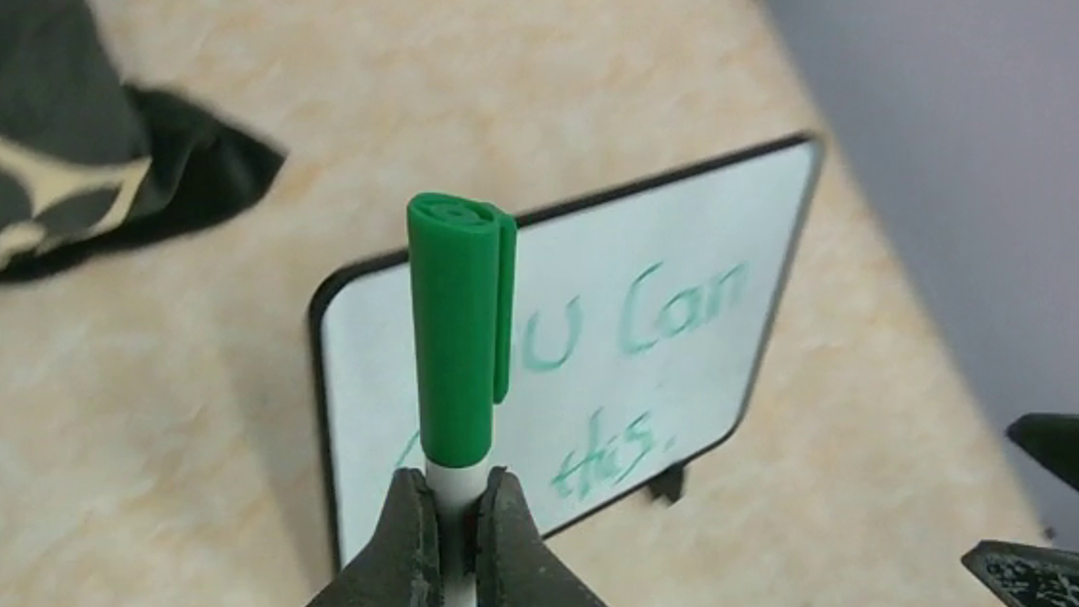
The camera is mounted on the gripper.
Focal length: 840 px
The estimated width of the green cap located at (459, 230) is 0.5 inches.
Depth-wise, of the whiteboard and the green cap located at (459, 230), the nearer is the green cap.
